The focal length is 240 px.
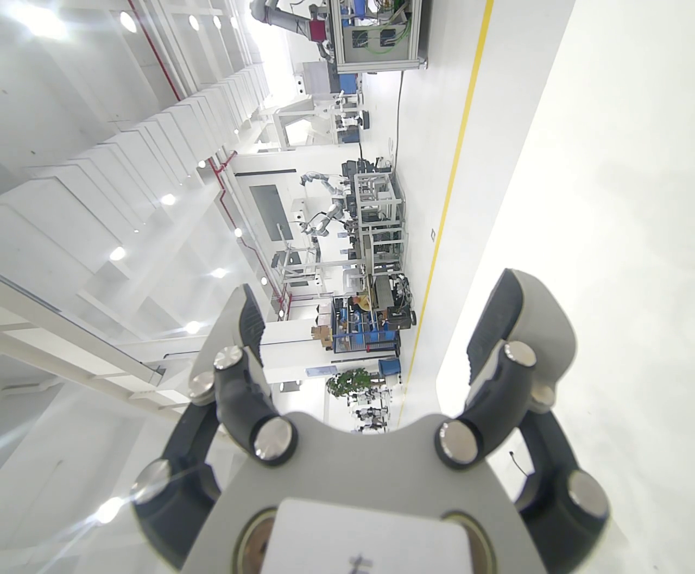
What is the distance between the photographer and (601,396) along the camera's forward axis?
0.238m

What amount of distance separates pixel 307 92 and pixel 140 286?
5.539 metres

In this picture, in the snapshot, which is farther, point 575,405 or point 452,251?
point 452,251

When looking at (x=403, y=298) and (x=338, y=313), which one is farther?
(x=338, y=313)

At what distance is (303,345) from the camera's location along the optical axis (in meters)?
5.701

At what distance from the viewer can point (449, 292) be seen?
246.4 cm

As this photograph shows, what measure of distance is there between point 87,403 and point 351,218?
5.050 m

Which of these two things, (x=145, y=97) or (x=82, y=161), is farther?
(x=145, y=97)

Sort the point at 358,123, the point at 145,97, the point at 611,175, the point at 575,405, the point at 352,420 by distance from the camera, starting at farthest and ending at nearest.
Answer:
the point at 352,420 > the point at 358,123 > the point at 145,97 > the point at 575,405 > the point at 611,175

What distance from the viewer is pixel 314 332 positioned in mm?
5493

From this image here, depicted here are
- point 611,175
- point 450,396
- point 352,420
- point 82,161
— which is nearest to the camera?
point 611,175

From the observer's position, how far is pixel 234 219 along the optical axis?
6247mm

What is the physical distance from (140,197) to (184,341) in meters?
2.999

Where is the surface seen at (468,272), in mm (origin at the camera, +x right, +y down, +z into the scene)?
(825, 36, 1988)

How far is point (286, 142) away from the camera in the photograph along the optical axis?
6.201 meters

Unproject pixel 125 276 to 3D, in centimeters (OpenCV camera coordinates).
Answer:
(-392.1, 14.0, 391.7)

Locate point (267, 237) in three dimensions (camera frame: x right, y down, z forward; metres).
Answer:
(-2.889, -0.872, 6.921)

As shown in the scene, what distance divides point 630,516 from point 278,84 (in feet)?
26.621

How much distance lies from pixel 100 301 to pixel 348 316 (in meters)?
4.151

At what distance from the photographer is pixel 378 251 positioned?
4.515 metres

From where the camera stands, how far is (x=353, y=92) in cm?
588.9

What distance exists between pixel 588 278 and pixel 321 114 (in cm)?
708.8

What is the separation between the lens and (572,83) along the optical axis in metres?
0.242
